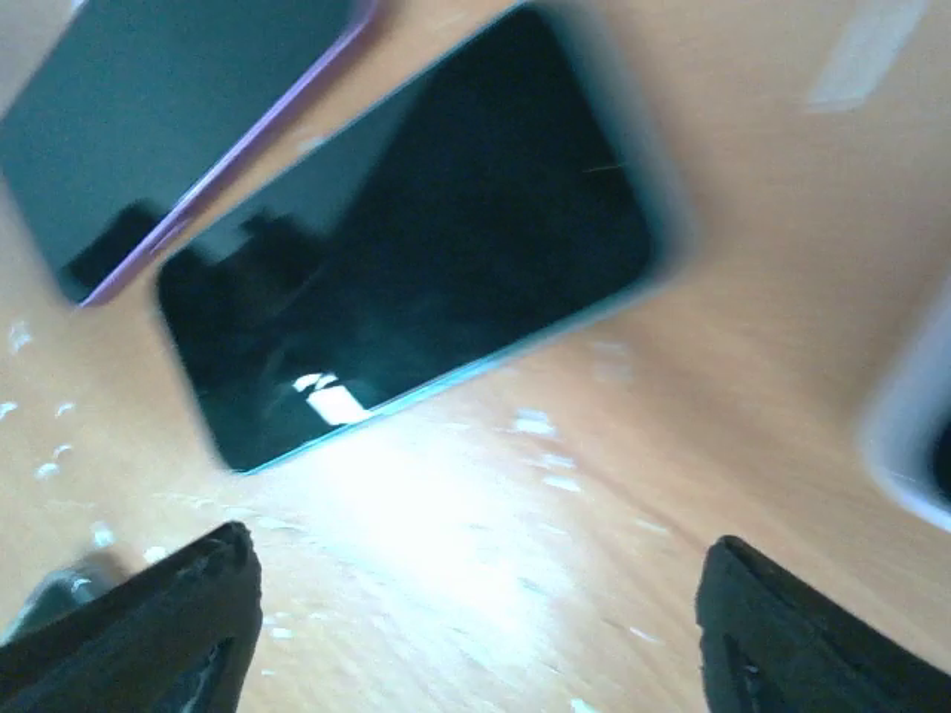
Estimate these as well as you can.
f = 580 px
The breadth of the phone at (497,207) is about 6.9cm.
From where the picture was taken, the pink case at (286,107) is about 15.5cm away.
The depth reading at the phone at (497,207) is 13.6cm.
